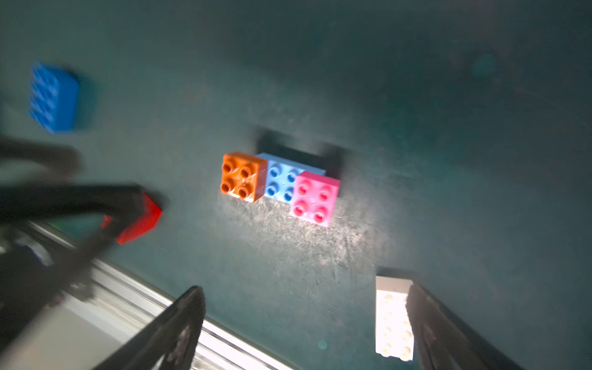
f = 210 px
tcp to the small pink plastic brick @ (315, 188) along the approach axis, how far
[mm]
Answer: Approx. 76 mm.
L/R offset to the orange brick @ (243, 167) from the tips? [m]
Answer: Left 0.045 m.
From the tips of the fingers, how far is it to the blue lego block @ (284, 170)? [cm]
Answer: Approx. 10.2 cm.
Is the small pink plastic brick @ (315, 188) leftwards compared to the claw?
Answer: No.
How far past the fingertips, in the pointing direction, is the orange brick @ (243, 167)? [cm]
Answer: Approx. 8.9 cm.
